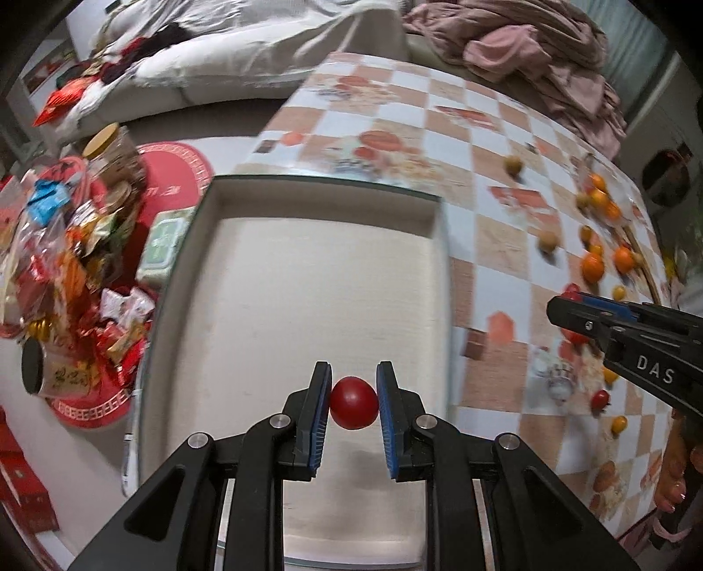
The spot at column 384, row 302 vs the spot at column 136, row 360, which is nearer the lens?
The spot at column 384, row 302.
How much distance separates the camera from the spot at column 350, row 223?
233 mm.
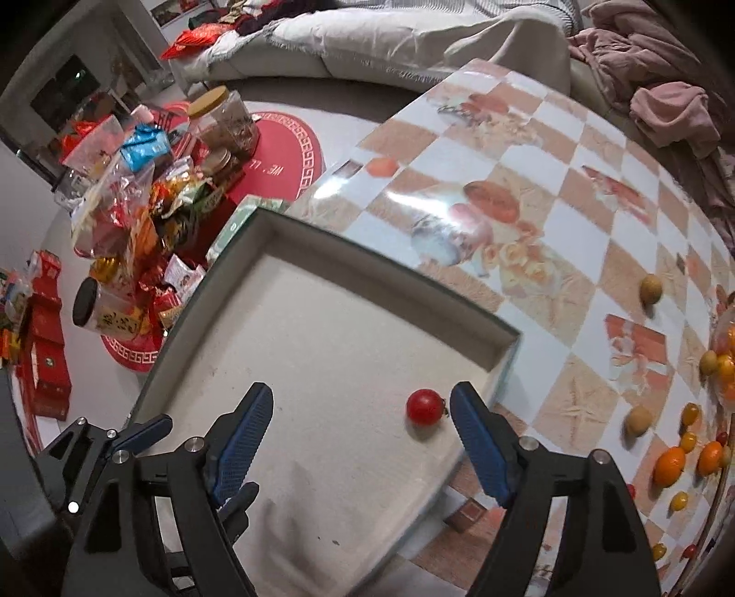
The spot at column 293, row 477 vs the spot at column 204, row 324, which is nearer the lens?
The spot at column 293, row 477.
How much distance separates the camera from the spot at column 201, row 455?
67 mm.
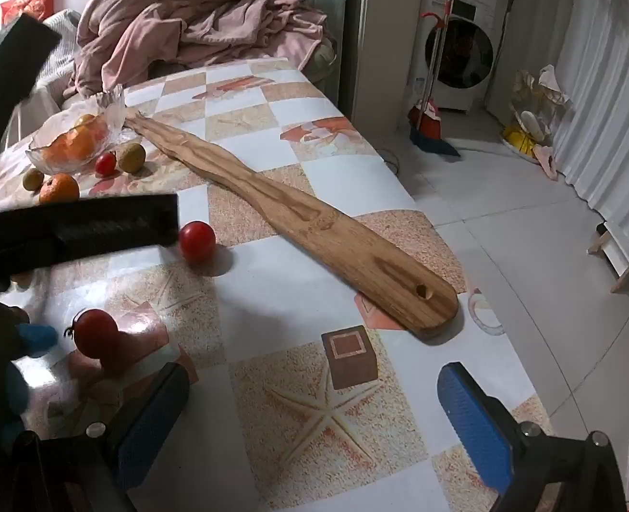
The spot at column 559, row 200 vs the spot at column 328, row 275, which is nearer the lens?
The spot at column 328, row 275.
How much distance separates the camera from the spot at column 320, row 119?
248 mm.
